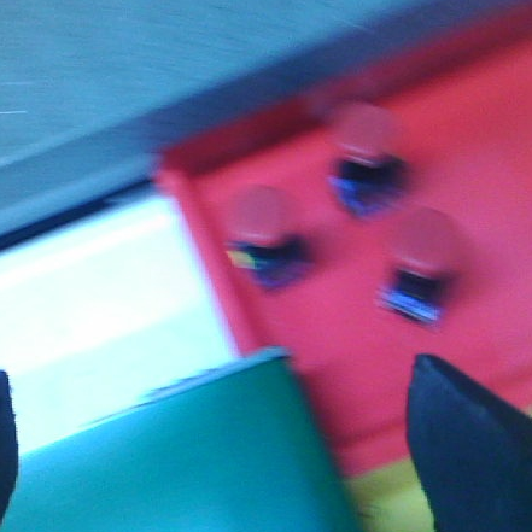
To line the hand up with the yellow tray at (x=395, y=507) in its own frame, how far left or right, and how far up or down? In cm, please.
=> 9.5 centimetres right / 16.3 centimetres down
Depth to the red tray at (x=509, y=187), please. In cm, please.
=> 38.6 centimetres
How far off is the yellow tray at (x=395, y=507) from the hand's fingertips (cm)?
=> 23.6 centimetres
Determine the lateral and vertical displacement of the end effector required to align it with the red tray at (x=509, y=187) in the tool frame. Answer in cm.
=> 19.5 centimetres right / 2.9 centimetres down
